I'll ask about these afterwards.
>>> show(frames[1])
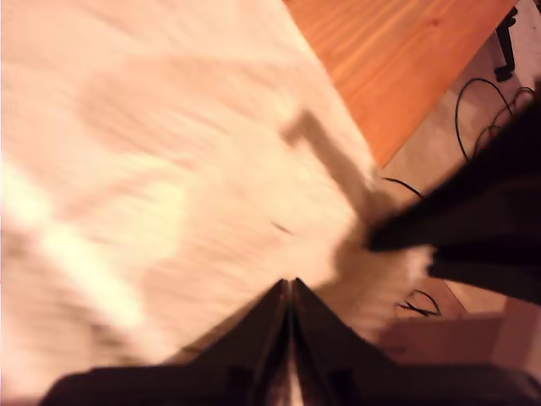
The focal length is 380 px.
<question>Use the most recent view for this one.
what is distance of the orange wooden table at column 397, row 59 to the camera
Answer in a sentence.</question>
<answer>From the lens, the orange wooden table at column 397, row 59 is about 20.5 centimeters away.</answer>
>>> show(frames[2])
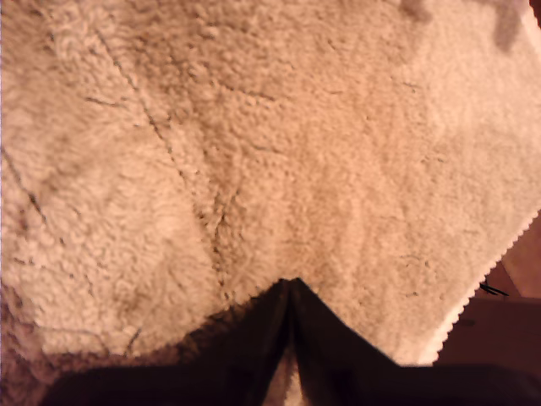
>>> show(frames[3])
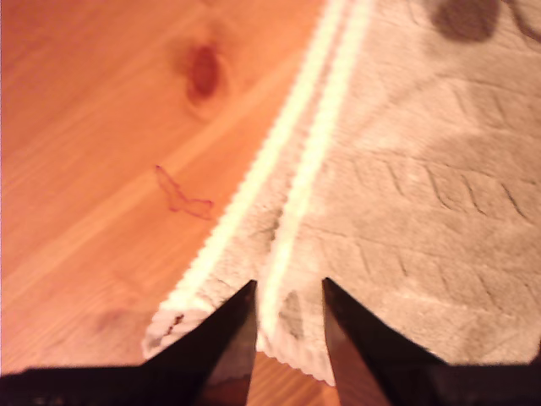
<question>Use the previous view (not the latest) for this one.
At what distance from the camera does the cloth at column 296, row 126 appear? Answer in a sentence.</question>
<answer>The cloth at column 296, row 126 has a depth from the camera of 12.9 centimeters.</answer>
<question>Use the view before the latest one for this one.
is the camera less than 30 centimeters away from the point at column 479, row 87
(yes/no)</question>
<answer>Yes</answer>
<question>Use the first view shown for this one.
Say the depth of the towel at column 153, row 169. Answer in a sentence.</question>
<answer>The towel at column 153, row 169 appears at a camera distance of 12.3 centimeters.</answer>
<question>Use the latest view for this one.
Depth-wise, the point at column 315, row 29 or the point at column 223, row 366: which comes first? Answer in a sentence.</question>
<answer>Between the point at column 315, row 29 and the point at column 223, row 366, the lens is nearest to the point at column 223, row 366.</answer>
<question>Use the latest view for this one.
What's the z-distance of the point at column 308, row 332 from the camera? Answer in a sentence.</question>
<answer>From the look of it, the point at column 308, row 332 is 18.5 centimeters from the camera.</answer>
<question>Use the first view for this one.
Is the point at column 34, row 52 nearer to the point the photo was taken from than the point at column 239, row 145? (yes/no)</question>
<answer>Yes</answer>
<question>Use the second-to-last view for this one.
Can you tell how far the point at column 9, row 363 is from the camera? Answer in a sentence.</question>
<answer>Relative to the camera, the point at column 9, row 363 sits at a depth of 8.8 centimeters.</answer>
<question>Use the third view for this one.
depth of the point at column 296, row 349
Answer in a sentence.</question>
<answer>The distance between the lens and the point at column 296, row 349 is 18.5 centimeters.</answer>
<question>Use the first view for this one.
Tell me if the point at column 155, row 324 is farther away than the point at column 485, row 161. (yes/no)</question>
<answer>No</answer>
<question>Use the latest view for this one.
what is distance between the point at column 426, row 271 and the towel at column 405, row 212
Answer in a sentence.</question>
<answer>The estimated distance from the towel at column 405, row 212 to the point at column 426, row 271 is 3.0 centimeters.</answer>
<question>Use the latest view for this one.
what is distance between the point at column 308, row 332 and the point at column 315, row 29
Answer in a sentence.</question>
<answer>The point at column 308, row 332 and the point at column 315, row 29 are 15.2 centimeters apart.</answer>
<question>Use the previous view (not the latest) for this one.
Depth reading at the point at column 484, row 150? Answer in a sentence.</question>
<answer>The point at column 484, row 150 appears at a camera distance of 18.3 centimeters.</answer>
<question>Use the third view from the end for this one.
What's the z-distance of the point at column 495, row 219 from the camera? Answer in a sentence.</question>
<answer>The range from the camera to the point at column 495, row 219 is 12.1 centimeters.</answer>
